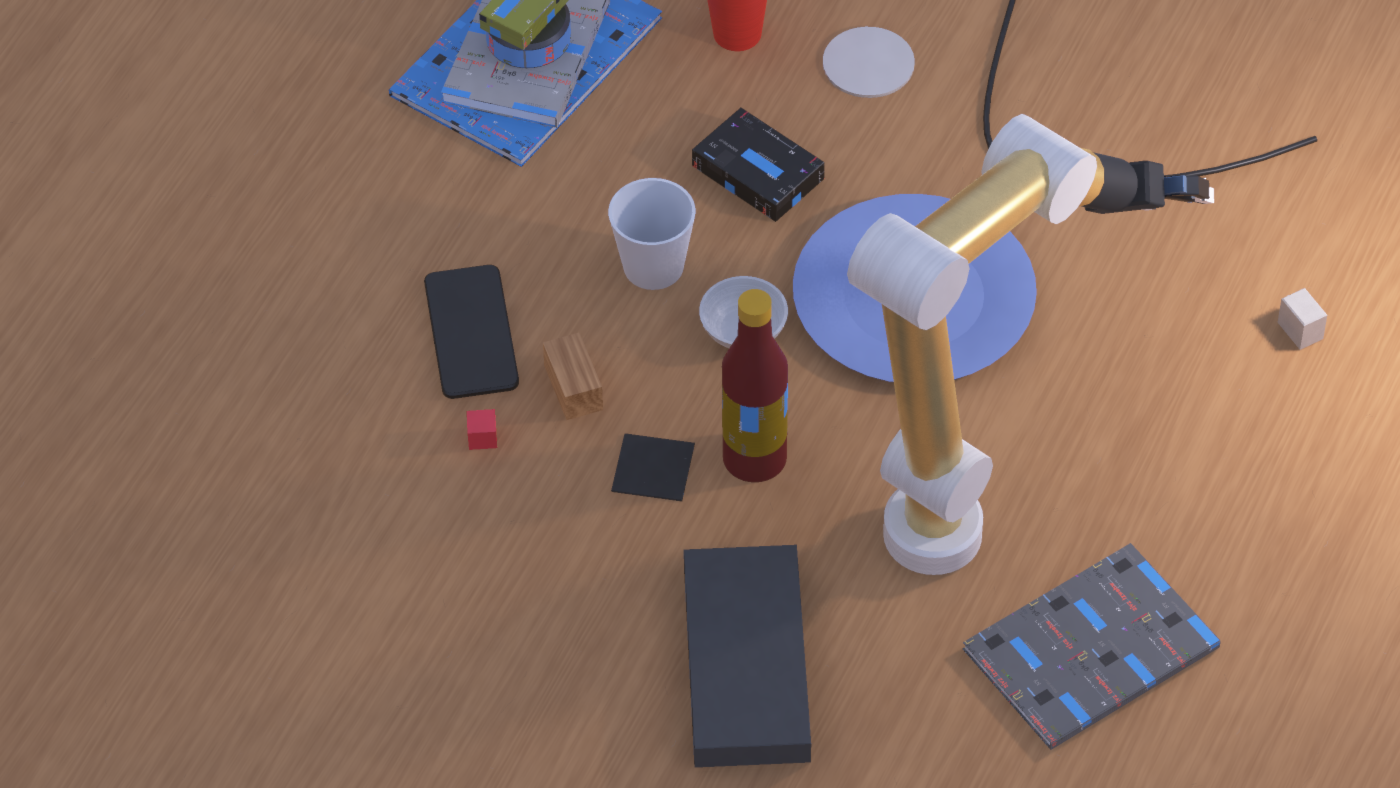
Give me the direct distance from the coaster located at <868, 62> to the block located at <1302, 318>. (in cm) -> 54 cm
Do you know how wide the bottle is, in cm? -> 6 cm
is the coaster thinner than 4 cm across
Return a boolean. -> False
